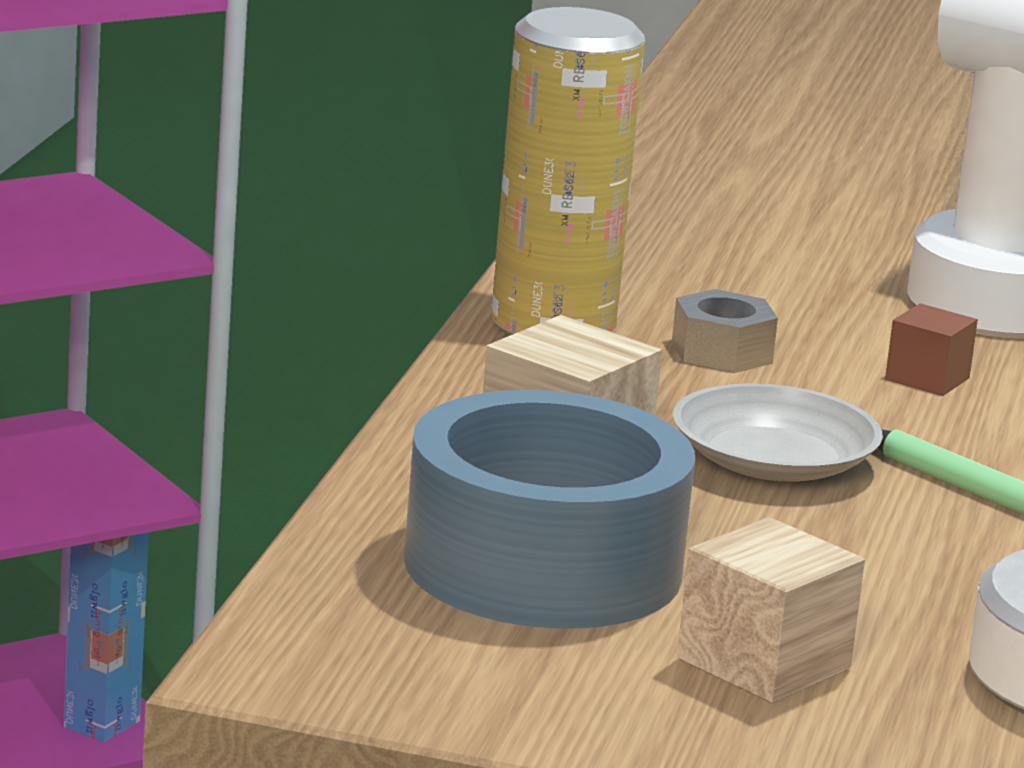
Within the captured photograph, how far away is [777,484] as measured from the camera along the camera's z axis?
134.8 cm

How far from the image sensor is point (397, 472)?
4.361 ft

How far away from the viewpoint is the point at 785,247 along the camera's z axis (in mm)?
1604

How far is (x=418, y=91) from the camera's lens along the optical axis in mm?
4370

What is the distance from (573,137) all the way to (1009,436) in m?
0.21

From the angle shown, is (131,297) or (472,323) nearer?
(472,323)

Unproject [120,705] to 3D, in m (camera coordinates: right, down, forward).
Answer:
(-0.303, 0.249, 2.722)

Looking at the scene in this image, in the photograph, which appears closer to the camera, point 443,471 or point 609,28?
point 443,471

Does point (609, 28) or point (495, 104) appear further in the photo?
point (495, 104)

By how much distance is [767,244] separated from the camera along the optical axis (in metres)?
1.60

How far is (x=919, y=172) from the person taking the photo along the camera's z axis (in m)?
1.72

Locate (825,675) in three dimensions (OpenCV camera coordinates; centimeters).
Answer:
(10.6, 9.9, 119.3)

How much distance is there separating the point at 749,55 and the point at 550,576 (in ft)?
2.40

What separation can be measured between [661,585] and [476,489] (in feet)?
0.26

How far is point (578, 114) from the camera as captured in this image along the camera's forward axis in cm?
142.1

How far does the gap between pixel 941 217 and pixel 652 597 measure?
1.251 ft

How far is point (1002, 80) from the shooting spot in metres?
1.49
